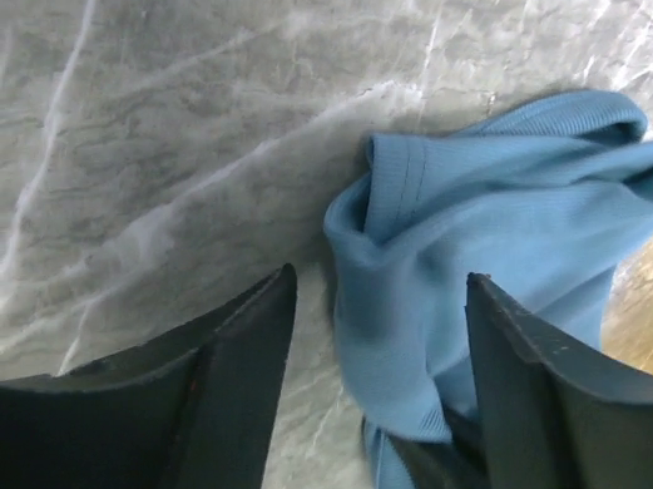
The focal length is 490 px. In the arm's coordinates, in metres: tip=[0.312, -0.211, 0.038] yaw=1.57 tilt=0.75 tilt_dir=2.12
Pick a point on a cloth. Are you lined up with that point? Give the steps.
Cloth: at (544, 193)
Spot straight below the gripper: (372, 275)
Error right in the image: about 0.073 m
Error up in the image: about 0.009 m
Image right, in the arm's axes = (cos(yaw), sin(yaw)) = (cos(1.57), sin(1.57)) = (0.001, 1.000)
Image up, in the arm's axes = (-sin(yaw), cos(yaw)) = (-1.000, 0.001)
Move = error right * image right + error up * image up = 0.073 * (0.001, 1.000) + 0.009 * (-1.000, 0.001) = (-0.009, 0.073) m
New position = tip + move = (0.312, -0.211) + (-0.009, 0.073) = (0.303, -0.138) m
Distance to move = sqrt((-0.009)^2 + 0.073^2) = 0.074 m
Lined up (within 0.02 m)? 0.074 >= 0.02, so no
